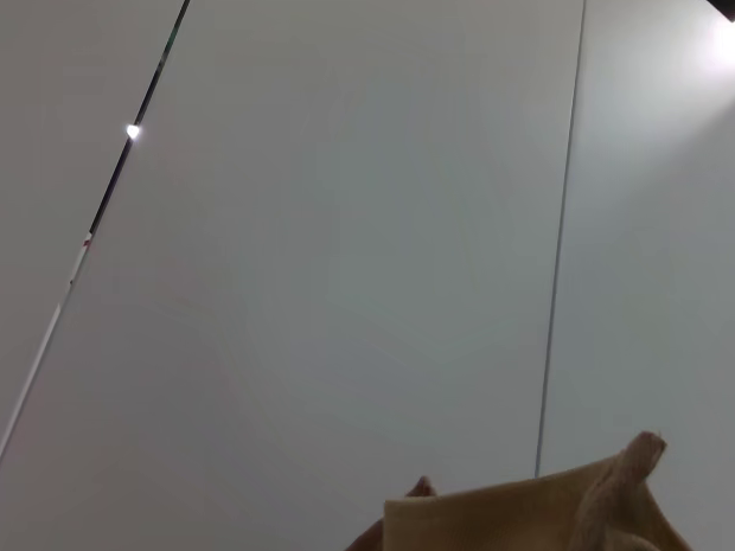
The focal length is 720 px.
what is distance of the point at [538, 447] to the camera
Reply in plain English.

The camera is 66.3 centimetres from the point at [538, 447].

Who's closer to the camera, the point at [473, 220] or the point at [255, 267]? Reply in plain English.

The nearer one is the point at [255, 267].

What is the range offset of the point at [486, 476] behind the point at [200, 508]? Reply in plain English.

My estimate is 9.9 centimetres.

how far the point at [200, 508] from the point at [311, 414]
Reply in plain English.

Close to 11.5 centimetres.

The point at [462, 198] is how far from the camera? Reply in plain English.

75.3 centimetres from the camera.

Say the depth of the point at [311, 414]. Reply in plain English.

The depth is 59.7 centimetres.

